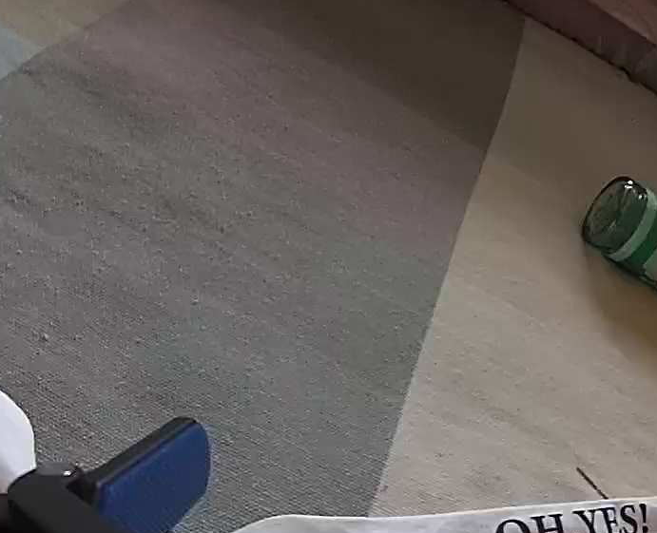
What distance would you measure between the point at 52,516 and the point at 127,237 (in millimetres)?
214

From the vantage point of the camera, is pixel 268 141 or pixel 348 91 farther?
pixel 348 91

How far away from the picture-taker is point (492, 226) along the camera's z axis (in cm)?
39.0

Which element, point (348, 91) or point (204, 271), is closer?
point (204, 271)

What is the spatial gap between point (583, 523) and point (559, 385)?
75mm

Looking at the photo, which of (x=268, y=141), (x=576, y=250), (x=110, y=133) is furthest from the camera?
(x=576, y=250)

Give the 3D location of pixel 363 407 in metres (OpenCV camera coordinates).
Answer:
(0.013, 0.056, 0.277)

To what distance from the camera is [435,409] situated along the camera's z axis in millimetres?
291

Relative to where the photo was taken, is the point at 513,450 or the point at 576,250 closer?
the point at 513,450

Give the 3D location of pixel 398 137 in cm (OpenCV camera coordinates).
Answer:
(4.1, -7.6, 41.2)

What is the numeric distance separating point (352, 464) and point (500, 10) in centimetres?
51.5

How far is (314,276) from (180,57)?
16.0 cm

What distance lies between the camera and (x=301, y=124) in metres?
0.384

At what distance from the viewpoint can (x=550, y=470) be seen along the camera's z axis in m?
0.290

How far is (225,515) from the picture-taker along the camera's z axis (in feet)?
0.737

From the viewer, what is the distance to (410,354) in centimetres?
30.5

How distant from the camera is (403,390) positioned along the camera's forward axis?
29.0 centimetres

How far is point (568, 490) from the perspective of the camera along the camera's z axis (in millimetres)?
286

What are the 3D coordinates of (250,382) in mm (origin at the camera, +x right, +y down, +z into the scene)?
(-30, 43, 265)

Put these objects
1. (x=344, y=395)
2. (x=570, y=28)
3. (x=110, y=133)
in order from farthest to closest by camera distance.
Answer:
(x=570, y=28), (x=110, y=133), (x=344, y=395)

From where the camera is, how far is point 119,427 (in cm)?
23.2

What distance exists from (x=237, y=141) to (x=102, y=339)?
141 millimetres

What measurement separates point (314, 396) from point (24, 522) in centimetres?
18.9
